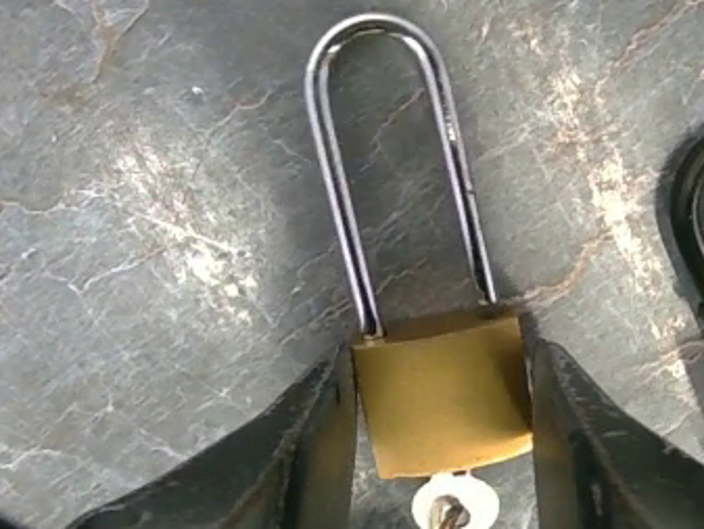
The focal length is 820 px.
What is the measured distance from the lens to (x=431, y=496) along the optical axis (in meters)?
0.153

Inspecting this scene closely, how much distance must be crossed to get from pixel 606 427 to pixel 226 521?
50 millimetres

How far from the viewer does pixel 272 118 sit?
14.1 cm

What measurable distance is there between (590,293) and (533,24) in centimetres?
5.0

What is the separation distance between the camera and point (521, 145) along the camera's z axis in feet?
0.461

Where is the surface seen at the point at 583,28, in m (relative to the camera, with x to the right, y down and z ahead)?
(0.039, -0.040, 0.134)

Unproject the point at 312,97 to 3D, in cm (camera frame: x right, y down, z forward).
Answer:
(-0.6, -2.8, 13.9)

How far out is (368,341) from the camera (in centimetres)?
14.5

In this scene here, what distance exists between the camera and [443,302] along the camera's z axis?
0.489 feet

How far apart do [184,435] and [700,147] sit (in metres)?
0.108

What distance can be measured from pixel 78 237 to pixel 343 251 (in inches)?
1.80

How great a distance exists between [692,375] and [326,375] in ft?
0.242

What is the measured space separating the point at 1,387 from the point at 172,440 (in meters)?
0.032

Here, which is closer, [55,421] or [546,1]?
[546,1]

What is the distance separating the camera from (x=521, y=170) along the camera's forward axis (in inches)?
5.58

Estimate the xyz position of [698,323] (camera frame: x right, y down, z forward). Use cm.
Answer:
(6.6, 1.1, 14.8)

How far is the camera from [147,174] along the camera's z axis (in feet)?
0.475

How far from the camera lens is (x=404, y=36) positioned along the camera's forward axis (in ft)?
0.445

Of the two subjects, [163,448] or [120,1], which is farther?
[163,448]

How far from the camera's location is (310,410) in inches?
4.37

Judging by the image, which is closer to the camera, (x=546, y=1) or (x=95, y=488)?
(x=546, y=1)
